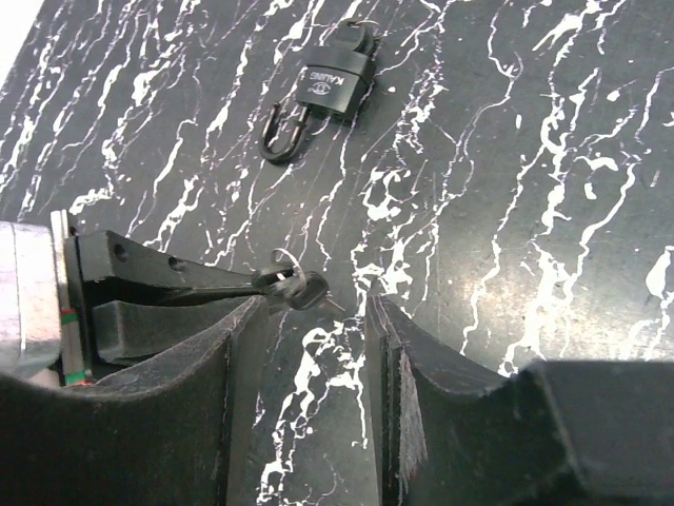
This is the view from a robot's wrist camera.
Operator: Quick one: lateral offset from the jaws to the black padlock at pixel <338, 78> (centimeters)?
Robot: Right 1.3 cm
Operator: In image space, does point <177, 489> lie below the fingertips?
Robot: Yes
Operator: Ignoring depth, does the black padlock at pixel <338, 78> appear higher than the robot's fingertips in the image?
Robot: Yes
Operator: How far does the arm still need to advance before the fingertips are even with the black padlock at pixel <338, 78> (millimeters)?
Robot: 229 mm
